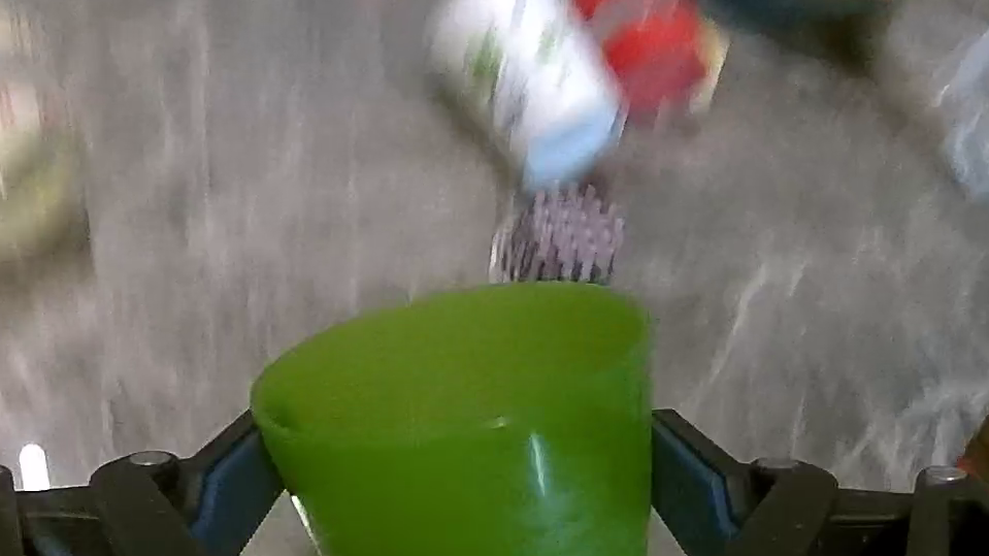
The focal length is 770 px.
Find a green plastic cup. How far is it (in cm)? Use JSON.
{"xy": [459, 449], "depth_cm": 10.8}
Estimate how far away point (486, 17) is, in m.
0.318
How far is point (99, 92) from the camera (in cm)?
29.3
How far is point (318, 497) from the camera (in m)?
0.119
